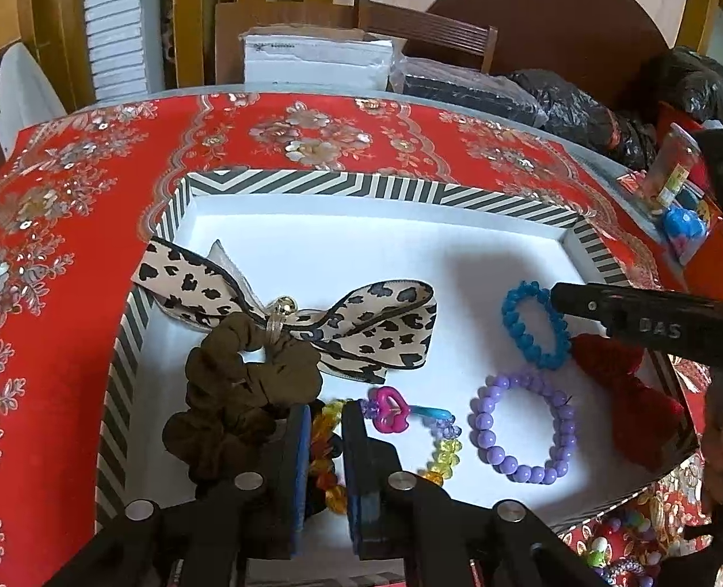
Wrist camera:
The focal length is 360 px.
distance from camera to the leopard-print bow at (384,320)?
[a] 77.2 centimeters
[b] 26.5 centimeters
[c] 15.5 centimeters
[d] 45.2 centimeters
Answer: c
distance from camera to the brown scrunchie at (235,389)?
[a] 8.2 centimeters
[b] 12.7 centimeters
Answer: b
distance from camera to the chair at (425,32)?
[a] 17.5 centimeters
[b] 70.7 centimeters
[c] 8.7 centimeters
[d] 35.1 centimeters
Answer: b
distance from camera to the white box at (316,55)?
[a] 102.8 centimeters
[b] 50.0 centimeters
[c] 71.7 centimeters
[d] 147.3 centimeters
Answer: b
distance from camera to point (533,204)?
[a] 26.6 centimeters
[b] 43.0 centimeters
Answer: a
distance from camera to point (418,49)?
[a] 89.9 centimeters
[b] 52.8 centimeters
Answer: a
